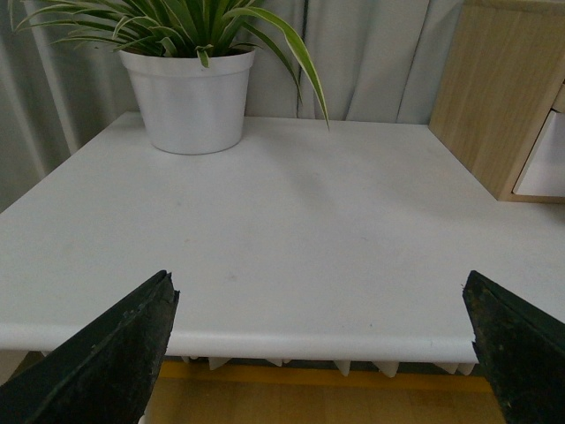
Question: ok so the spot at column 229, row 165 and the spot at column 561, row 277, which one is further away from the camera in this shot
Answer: The spot at column 229, row 165.

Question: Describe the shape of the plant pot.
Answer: round, tapering slightly toward the base

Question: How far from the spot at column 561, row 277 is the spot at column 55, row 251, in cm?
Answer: Approximately 47.3 cm.

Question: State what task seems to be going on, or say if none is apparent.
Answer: no clear task; the gripper isn't holding anything visible

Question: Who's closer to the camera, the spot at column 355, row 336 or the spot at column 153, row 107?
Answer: The spot at column 355, row 336.

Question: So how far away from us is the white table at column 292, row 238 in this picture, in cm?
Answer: Approximately 35.6 cm.

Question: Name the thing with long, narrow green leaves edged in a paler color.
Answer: a potted plant, like a spider plant

